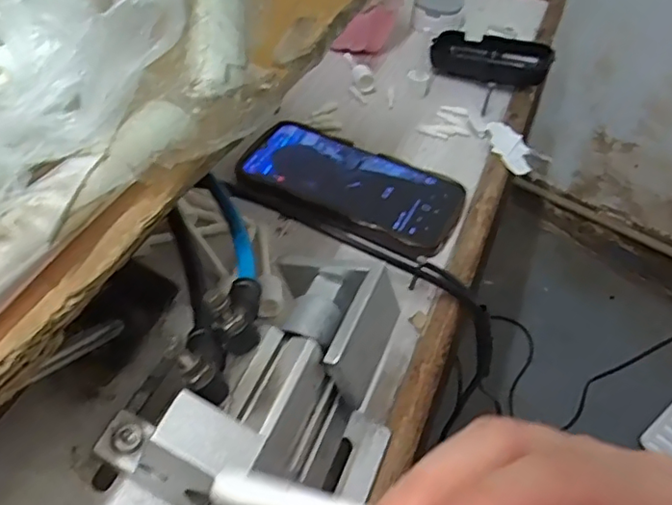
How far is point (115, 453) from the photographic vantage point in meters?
0.239

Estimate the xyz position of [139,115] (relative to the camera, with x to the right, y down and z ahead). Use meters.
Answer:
(-0.079, -0.055, 0.235)

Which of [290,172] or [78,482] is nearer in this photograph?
[78,482]

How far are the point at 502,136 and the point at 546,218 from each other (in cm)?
110.5

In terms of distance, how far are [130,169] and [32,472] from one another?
13.2 centimetres

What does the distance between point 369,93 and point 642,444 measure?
3.144 ft

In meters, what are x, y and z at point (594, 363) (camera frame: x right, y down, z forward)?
(0.536, 0.231, 1.210)

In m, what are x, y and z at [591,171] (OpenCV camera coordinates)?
(0.628, -0.200, 1.432)

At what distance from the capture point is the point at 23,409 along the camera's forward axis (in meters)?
0.251

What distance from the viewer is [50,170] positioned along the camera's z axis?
0.690 ft

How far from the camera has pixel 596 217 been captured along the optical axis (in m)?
1.447

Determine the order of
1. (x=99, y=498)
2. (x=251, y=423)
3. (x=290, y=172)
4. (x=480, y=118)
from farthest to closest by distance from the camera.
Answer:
(x=480, y=118) → (x=290, y=172) → (x=99, y=498) → (x=251, y=423)

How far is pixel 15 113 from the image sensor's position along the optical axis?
20.9 cm

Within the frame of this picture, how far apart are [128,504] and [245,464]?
3.00 inches

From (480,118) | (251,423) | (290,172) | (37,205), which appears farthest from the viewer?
(480,118)

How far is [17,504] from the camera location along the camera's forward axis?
9.04 inches

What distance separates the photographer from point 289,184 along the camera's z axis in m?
0.440

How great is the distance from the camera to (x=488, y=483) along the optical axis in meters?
0.132

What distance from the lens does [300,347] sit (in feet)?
0.786

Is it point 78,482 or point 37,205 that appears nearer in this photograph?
point 37,205

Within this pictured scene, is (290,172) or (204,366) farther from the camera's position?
(290,172)

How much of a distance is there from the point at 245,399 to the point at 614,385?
1155 mm

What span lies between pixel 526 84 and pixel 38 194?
18.75 inches
